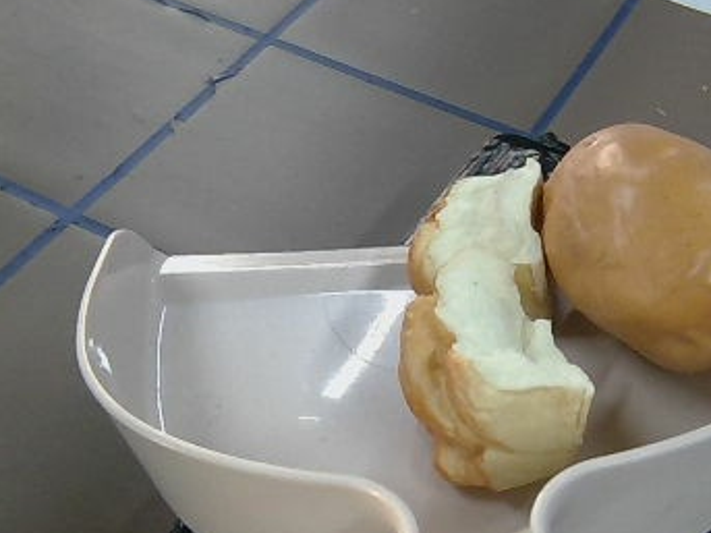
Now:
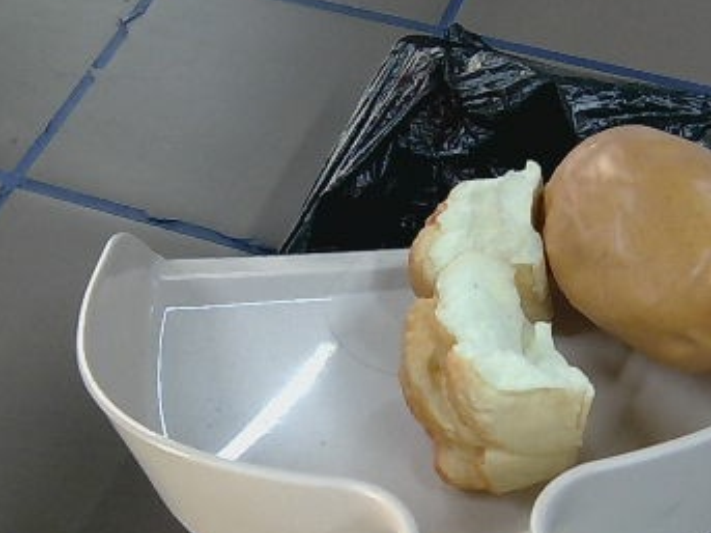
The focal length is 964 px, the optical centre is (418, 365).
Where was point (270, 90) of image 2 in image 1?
[348, 168]
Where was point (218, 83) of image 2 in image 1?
[297, 154]
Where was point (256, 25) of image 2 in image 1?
[344, 104]
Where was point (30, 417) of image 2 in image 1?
[36, 460]
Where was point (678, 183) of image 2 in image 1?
moved
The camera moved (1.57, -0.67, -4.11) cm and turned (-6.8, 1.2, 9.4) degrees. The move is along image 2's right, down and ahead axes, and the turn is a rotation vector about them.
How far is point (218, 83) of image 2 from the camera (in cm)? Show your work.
Same point in image 1: (297, 154)
Lens distortion: small
With the camera's turn undone = (297, 154) rotated by (6.8, -1.2, -9.4) degrees = (229, 55)
Disparity in y = 55 - 83 = -28 px
Pixels from centre = 55 - 365 = -310 px
Depth = (focal length * move down - pixels from centre * move ahead) / disparity = (964 * (-0.67) - (-310) * (-4.11)) / (-28) = (-645.88 - 1274.1) / (-28) = -1919.98 / (-28) = 68.6 cm
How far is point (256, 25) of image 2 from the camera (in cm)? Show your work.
Same point in image 1: (344, 104)
Lens distortion: small
With the camera's turn undone = (344, 104) rotated by (6.8, -1.2, -9.4) degrees = (267, -5)
Disparity in y = -5 - 25 = -30 px
Pixels from centre = -5 - 365 = -370 px
Depth = (focal length * move down - pixels from centre * move ahead) / disparity = (964 * (-0.67) - (-370) * (-4.11)) / (-30) = (-645.88 - 1520.7) / (-30) = -2166.58 / (-30) = 72.2 cm
